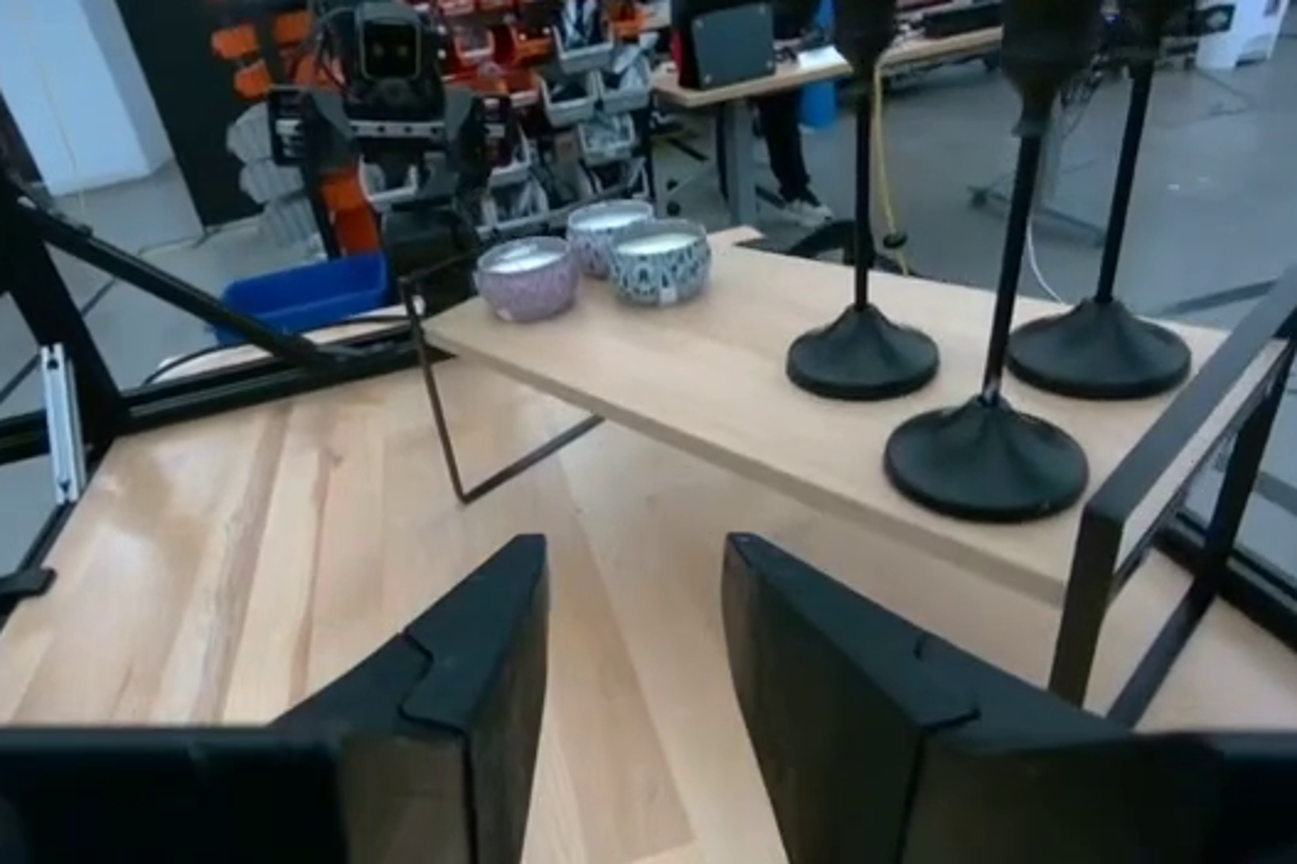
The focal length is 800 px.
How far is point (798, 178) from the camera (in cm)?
365.0
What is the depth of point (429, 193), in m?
0.741
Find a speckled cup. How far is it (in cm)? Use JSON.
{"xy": [660, 252], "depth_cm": 46.1}
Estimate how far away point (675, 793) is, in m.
0.372
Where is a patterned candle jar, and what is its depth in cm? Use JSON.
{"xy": [525, 267], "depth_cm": 50.5}
